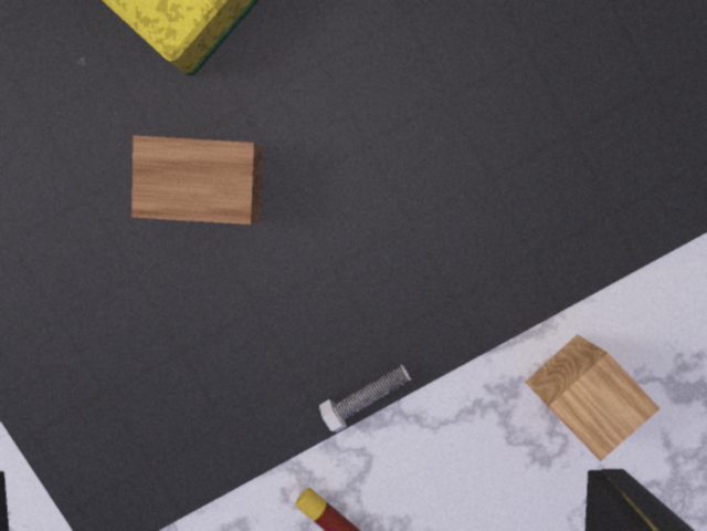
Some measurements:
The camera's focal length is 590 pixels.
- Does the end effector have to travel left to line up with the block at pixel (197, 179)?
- yep
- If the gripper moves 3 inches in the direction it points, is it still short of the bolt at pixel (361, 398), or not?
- yep
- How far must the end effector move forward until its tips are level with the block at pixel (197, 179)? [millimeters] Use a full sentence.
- The approach-axis offset between the TCP and the block at pixel (197, 179) is 136 millimeters.
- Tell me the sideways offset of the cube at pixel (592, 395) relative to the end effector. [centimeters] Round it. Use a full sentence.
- The lateral shift required before the jaws line up with the cube at pixel (592, 395) is 10 centimeters to the right.
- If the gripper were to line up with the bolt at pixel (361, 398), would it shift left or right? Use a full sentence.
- To center on the bolt at pixel (361, 398), the arm must translate right.
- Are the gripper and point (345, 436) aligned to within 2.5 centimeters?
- nope
